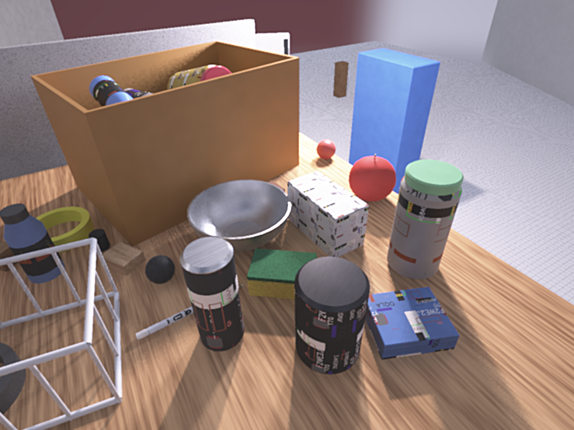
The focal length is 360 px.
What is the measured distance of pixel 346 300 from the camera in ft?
1.091

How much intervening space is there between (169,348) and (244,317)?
0.308 ft

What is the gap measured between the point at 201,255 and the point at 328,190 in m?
0.260

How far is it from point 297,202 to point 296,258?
0.114 m

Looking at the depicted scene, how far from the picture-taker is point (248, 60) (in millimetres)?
742

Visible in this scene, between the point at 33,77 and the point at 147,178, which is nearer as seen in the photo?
the point at 147,178

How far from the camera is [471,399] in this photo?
1.207 feet

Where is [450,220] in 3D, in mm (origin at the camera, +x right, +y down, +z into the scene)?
(201, 7, 444)

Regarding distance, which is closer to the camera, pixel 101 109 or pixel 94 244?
pixel 94 244

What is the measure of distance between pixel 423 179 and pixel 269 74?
340 millimetres

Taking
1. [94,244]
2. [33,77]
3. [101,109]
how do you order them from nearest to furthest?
[94,244] < [101,109] < [33,77]

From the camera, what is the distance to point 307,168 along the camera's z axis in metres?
0.765

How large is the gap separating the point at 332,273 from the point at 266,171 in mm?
391

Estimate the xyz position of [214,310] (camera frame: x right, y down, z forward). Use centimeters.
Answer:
(-7.5, 9.9, 36.9)

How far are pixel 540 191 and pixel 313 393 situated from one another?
2.411 metres

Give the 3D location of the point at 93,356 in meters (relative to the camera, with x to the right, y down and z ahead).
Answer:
(-0.174, 0.127, 0.321)

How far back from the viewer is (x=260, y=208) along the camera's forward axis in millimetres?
618

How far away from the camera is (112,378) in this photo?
0.391 meters

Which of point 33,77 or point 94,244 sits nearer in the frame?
point 94,244

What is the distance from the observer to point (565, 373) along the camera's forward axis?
388mm

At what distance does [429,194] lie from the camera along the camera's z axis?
0.420 m

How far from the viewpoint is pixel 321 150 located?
769 millimetres

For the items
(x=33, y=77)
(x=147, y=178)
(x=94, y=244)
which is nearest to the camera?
(x=94, y=244)
